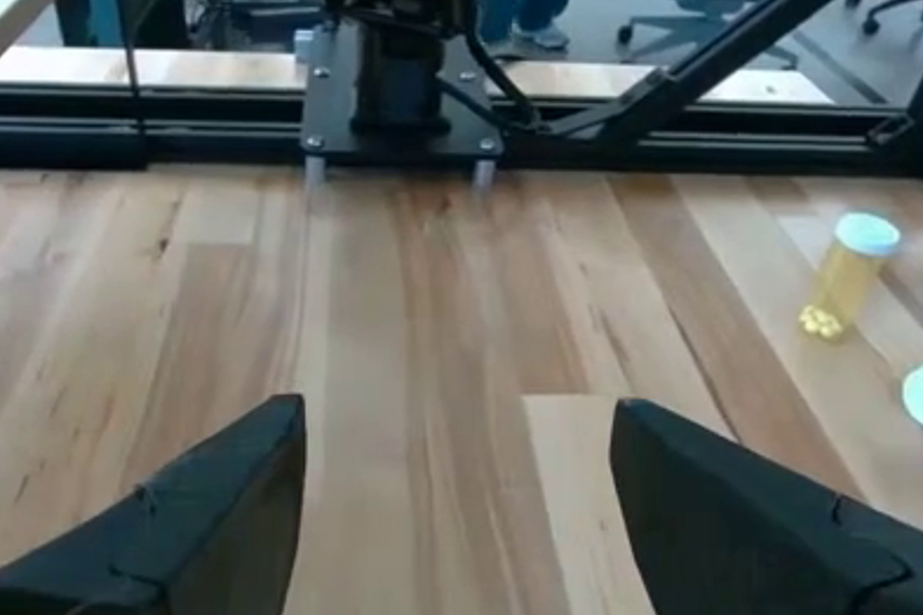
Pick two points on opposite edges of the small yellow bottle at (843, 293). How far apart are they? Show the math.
Physical size: about 6.6 cm
Opposite edges: (824, 339), (875, 216)
Apparent size = sqrt((875 - 824)^2 + (339 - 216)^2) = 133 px
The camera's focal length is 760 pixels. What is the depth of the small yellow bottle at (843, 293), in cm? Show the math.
Depth = focal length * physical size / apparent size = 760 * 6.6 / 133 = 37.7 cm
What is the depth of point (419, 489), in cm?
29.7
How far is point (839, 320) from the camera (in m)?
0.38
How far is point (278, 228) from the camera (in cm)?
43.3
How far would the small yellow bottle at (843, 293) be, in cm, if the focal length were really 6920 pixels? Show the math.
Depth = focal length * physical size / apparent size = 6920 * 6.6 / 133 = 343.4 cm
